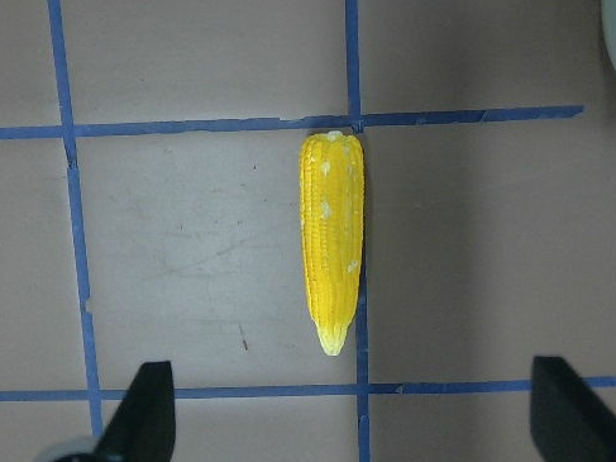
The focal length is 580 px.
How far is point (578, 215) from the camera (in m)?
0.487
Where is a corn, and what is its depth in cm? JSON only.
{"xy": [330, 163], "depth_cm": 43.2}
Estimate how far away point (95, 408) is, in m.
0.526
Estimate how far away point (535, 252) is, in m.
0.493
